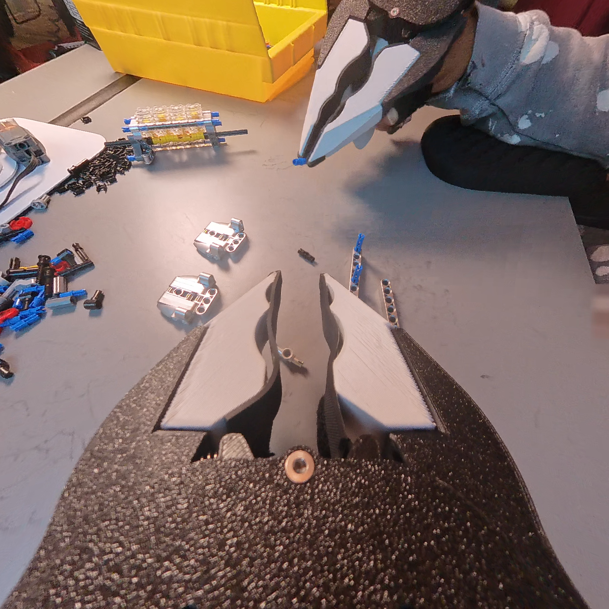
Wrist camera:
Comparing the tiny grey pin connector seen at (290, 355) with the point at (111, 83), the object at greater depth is the point at (111, 83).
